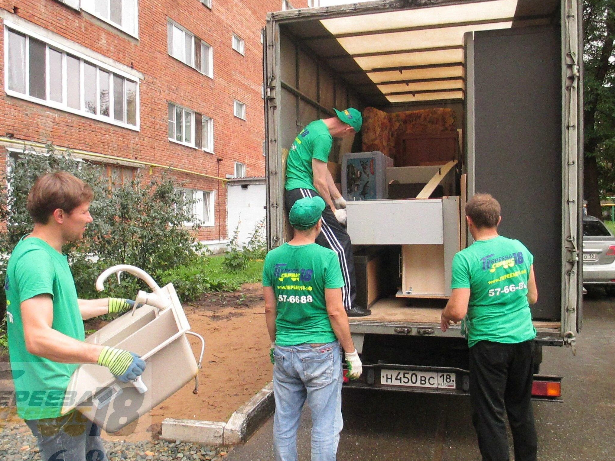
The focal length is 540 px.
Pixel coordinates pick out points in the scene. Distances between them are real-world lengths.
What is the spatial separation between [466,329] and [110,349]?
89.5 inches

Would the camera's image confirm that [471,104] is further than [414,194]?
No

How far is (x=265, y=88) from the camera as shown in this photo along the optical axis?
4.48 meters

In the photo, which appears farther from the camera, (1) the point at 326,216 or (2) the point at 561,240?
(1) the point at 326,216

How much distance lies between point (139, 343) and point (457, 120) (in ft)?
20.7

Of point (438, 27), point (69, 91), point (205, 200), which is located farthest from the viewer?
point (205, 200)

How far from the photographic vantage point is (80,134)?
13.5 m

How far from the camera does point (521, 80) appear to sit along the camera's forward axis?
3.92 meters

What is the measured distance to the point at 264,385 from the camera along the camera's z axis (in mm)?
5259

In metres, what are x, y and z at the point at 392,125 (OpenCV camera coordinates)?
(1.19, -1.46, 7.61)

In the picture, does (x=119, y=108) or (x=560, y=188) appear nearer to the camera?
(x=560, y=188)

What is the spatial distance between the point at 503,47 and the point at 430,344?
2462 millimetres

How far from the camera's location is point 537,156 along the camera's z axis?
3.88 m

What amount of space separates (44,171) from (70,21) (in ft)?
27.8

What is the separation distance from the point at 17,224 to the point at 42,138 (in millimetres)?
6879

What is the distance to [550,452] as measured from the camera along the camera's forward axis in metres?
3.96

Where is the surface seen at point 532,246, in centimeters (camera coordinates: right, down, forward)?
(161, 11, 393)

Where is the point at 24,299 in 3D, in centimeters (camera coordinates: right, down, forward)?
(-101, 24, 190)

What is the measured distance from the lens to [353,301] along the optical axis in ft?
14.5

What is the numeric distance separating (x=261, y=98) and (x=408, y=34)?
20.8 meters

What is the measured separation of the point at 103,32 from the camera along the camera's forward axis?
14.5 m

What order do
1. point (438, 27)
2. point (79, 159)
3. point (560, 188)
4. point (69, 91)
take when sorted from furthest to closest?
point (69, 91) > point (79, 159) > point (438, 27) > point (560, 188)

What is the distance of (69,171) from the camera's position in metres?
6.85
